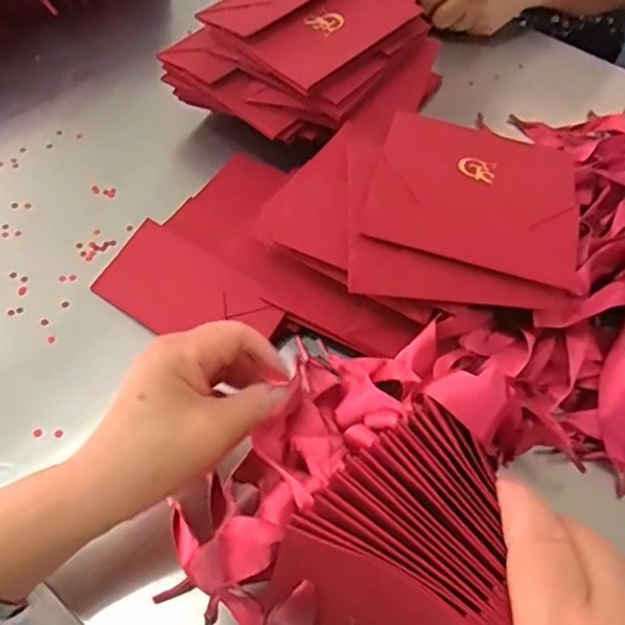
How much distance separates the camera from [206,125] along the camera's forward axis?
57.2 cm

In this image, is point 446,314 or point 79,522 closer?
point 79,522

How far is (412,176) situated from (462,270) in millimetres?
75

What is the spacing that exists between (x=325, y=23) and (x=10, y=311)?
1.117 feet

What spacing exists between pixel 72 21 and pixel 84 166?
7.99 inches

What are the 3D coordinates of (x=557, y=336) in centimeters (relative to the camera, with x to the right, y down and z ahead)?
(16.3, 1.6, 39.7)

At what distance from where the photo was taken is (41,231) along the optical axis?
0.482 m

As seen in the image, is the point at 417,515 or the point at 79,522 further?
the point at 79,522

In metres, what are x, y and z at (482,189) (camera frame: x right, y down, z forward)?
(0.118, -0.085, 0.414)

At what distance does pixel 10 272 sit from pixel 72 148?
141mm

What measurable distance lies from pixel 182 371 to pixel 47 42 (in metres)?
0.476

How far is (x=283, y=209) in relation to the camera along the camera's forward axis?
0.431 metres

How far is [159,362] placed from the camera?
0.285 metres

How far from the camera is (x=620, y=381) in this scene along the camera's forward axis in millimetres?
391

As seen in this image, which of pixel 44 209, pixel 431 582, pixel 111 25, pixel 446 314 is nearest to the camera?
pixel 431 582

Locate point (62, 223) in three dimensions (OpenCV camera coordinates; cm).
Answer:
(-20.2, -7.2, 48.4)

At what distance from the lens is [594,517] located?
0.379 m

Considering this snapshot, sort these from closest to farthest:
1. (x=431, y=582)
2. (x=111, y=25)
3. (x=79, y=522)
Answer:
(x=431, y=582)
(x=79, y=522)
(x=111, y=25)

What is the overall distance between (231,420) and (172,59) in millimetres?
352

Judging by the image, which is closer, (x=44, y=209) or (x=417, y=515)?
(x=417, y=515)

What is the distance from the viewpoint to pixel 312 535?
0.223 m

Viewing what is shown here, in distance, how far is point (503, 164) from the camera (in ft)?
1.445

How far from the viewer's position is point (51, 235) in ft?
1.571
